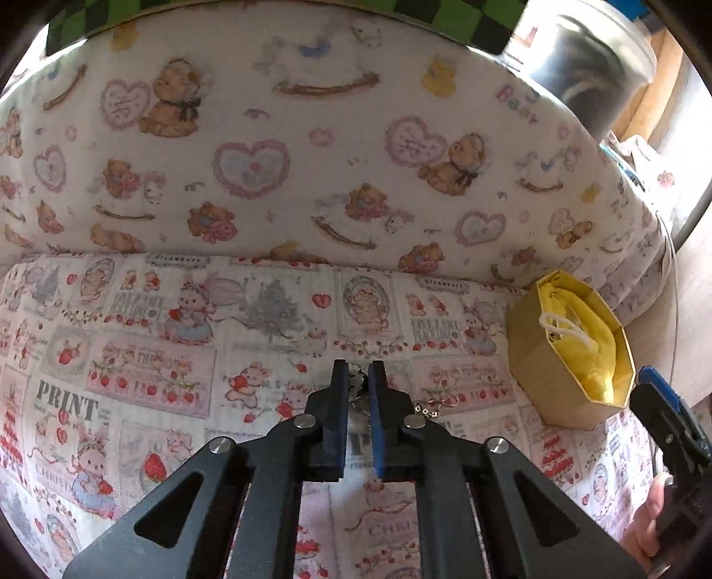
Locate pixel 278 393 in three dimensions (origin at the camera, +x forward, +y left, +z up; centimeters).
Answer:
(11.6, 3.5, -4.4)

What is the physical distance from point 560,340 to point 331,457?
141 mm

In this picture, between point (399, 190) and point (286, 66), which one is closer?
point (286, 66)

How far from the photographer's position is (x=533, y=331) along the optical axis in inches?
5.81

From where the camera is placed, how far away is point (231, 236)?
0.460 ft

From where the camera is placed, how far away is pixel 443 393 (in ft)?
0.449

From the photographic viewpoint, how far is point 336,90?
3.27 inches

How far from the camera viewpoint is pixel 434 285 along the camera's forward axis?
18.1 cm

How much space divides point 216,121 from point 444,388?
0.171 metres

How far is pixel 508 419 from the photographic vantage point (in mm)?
135

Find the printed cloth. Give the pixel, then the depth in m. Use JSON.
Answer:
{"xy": [134, 356], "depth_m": 0.099}

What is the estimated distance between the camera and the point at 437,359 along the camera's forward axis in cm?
14.9

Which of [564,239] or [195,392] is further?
[564,239]

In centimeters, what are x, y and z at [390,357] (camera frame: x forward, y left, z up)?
(14.3, -1.9, -3.2)

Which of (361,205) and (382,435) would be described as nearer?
(382,435)

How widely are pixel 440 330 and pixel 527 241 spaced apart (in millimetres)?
94

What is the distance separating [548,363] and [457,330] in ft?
0.209

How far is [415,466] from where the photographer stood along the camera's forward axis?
6.4 centimetres

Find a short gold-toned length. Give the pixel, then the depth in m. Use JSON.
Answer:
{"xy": [430, 408], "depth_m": 0.130}

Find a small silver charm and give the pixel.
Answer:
(355, 380)
